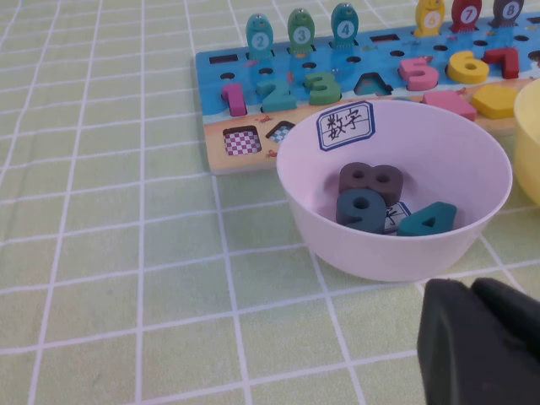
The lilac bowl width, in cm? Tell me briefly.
A gripper closing on the lilac bowl needs an opening of about 11.0 cm.
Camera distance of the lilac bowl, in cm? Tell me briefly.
From the lens, the lilac bowl is about 24.3 cm away.
